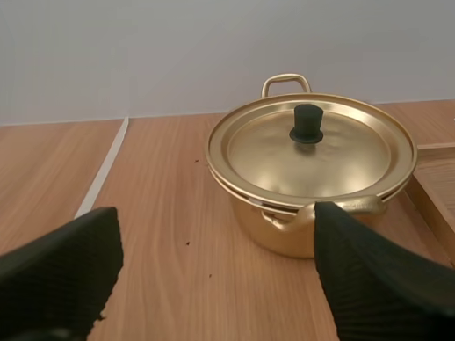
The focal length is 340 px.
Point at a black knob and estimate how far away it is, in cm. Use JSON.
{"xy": [306, 121], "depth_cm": 26.9}
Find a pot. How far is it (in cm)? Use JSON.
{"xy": [272, 158], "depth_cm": 26.5}
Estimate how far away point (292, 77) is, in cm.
36.4
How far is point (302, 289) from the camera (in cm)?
25.1
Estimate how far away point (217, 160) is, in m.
0.273
